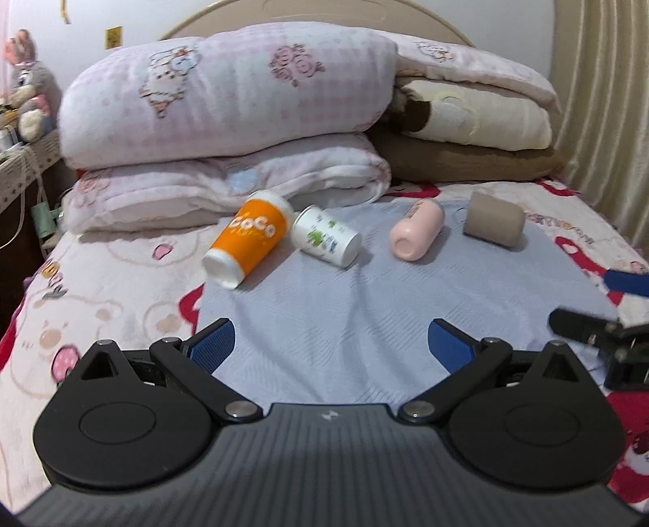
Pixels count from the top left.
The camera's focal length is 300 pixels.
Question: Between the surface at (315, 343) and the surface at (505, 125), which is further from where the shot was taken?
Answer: The surface at (505, 125).

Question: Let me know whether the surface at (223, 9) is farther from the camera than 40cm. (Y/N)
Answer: Y.

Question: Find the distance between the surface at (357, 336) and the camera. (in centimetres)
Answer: 32.2cm.

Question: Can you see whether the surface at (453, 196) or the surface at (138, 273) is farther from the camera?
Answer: The surface at (453, 196).

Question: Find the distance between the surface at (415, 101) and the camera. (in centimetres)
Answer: 55.6cm.

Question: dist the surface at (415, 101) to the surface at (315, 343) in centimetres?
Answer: 53.0cm.

